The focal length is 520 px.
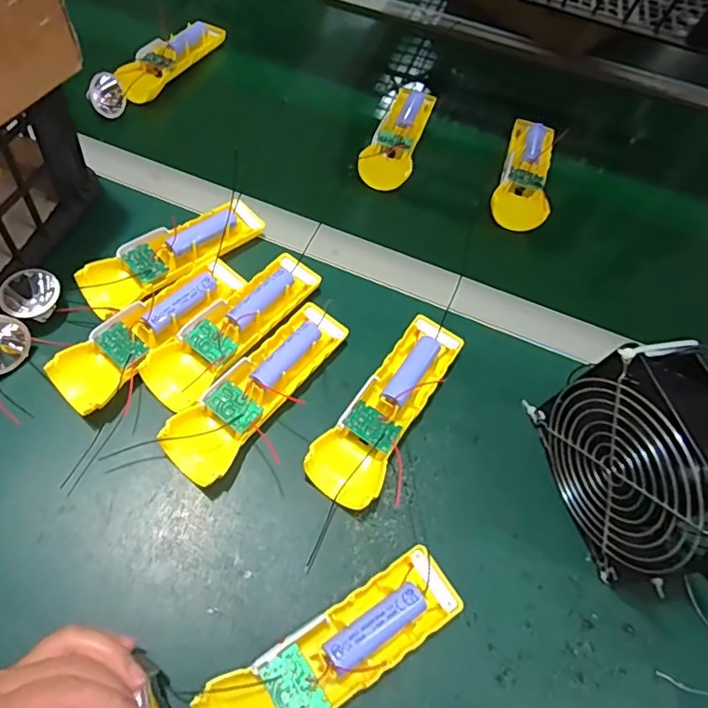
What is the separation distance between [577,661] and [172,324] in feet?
1.13

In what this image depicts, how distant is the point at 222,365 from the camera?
0.38 meters

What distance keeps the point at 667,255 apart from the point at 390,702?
85.9 centimetres

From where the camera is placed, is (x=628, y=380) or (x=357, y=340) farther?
(x=357, y=340)

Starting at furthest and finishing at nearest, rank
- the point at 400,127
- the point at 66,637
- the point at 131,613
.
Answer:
the point at 400,127
the point at 131,613
the point at 66,637

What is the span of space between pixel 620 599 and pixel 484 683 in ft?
0.36

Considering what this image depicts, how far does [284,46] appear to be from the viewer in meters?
1.10

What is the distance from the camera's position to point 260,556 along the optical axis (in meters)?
0.35

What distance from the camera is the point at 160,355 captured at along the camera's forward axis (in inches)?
14.65

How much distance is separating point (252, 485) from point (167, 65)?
470mm

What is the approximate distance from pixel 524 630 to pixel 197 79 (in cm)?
62.6

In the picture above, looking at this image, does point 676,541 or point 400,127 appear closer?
point 676,541

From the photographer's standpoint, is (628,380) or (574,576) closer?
(628,380)

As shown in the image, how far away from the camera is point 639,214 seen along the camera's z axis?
91.8 centimetres

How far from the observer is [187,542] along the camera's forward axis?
13.39 inches

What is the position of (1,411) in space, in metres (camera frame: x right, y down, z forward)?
(-0.258, 0.042, 0.347)

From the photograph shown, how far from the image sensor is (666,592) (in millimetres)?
390

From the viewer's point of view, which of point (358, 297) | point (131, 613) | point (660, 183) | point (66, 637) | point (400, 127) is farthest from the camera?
point (660, 183)

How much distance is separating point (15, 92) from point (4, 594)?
320 mm

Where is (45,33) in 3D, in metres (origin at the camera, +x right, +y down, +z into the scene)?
(-0.198, -0.205, 0.290)

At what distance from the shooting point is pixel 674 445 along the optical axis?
0.32m

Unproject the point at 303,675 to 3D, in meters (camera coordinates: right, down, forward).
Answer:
(-0.031, 0.176, 0.301)

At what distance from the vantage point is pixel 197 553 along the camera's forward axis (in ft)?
1.11
